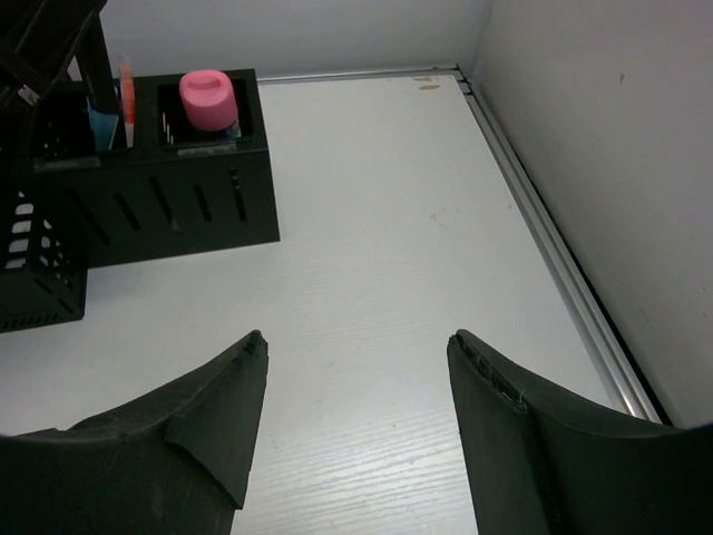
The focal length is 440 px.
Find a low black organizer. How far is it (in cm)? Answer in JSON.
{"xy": [157, 200], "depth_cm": 35.9}
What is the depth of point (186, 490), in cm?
8.0
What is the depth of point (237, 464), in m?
0.111
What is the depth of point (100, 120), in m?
0.349
